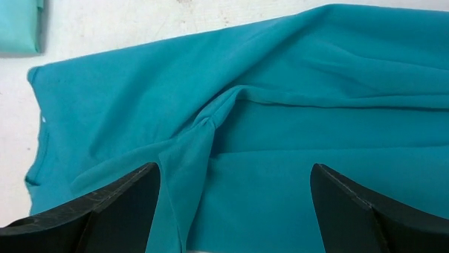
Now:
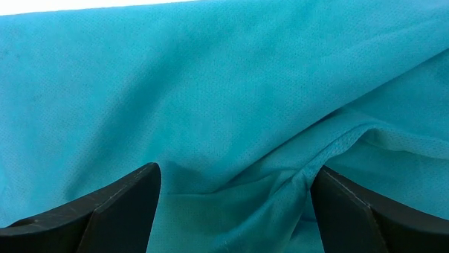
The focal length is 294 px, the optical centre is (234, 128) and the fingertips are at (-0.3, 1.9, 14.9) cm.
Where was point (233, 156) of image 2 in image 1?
[179, 116]
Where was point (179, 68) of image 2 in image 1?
[151, 75]
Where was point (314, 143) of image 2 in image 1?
[217, 102]
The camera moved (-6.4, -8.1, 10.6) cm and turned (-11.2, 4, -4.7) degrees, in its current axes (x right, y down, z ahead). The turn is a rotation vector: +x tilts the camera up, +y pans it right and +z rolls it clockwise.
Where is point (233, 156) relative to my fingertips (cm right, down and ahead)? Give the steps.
In image 1: (179, 116)
Lens distortion: small
Corrected for the turn = (179, 116) rotated by (11.2, -4, 4.7) degrees = (159, 51)
Disparity in y = 51 − 156 = -105 px
Pixels from centre = 51 − 128 = -77 px
Depth = (focal length × move down − pixels from centre × move ahead) / disparity = (294 × (-8.1) − (-77) × 10.6) / (-105) = (-2381.4 − (-816.2)) / (-105) = -1565.2 / (-105) = 14.9 cm
Right of the camera = (x − centre x) × depth / focal length = (233 − 234) × 14.9 / 294 = -0.1 cm
Down from the camera = (y − centre y) × depth / focal length = (156 − 128) × 14.9 / 294 = 1.4 cm
Offset = (right, down, depth) − fingertips = (-0.1, 1.4, 14.9) − (-0.3, 1.9, 14.9) = (0.2, -0.5, 0.0) cm
Is that point where the fingertips would close? yes
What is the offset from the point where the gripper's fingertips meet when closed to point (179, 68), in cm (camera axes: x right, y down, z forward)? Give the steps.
In image 1: (151, 75)
Lens distortion: small
Corrected for the turn = (151, 75) rotated by (11.2, -4, 4.7) degrees = (130, 2)
Disparity in y = 2 − 68 = -66 px
Pixels from centre = 2 − 128 = -126 px
Depth = (focal length × move down − pixels from centre × move ahead) / disparity = (294 × (-8.1) − (-126) × 10.6) / (-66) = (-2381.4 − (-1335.6)) / (-66) = -1045.8 / (-66) = 15.8 cm
Right of the camera = (x − centre x) × depth / focal length = (179 − 234) × 15.8 / 294 = -3.0 cm
Down from the camera = (y − centre y) × depth / focal length = (68 − 128) × 15.8 / 294 = -3.2 cm
Offset = (right, down, depth) − fingertips = (-3.0, -3.2, 15.8) − (-0.3, 1.9, 14.9) = (-2.7, -5.1, 0.9) cm
Is that point where the fingertips would close? no
